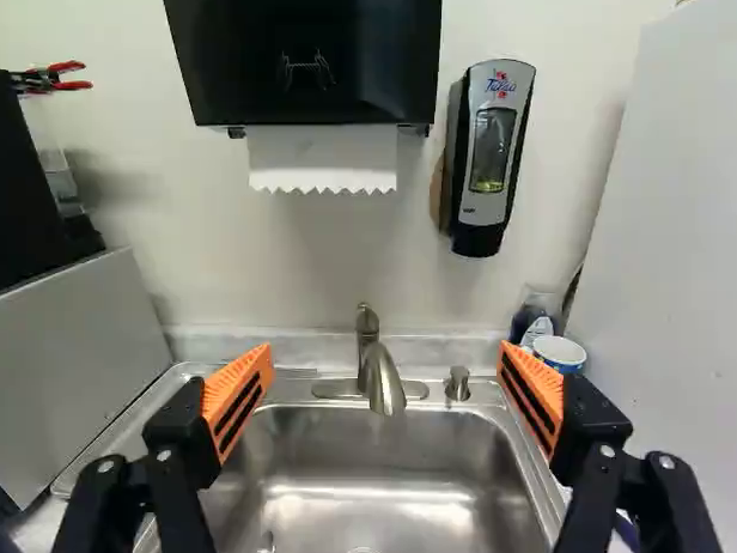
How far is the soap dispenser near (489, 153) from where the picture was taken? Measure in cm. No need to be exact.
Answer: 45
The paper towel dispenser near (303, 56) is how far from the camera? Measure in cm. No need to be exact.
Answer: 32
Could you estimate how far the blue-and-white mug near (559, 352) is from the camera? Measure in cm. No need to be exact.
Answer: 51
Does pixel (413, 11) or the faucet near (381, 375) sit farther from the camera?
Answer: faucet near (381, 375)
